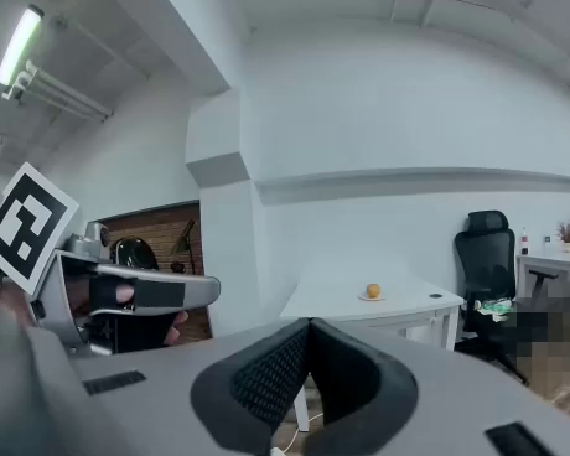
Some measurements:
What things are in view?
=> A gripper, a second gripper with a black-and-white marker, white tables, a round orange item on a plate, a black office chair, a bottle and a plant.
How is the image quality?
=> Slightly soft, with wide-angle distortion
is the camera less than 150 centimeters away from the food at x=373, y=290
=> yes
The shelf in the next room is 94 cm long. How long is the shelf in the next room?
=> 94 cm
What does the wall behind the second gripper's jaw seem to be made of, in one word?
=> Brick
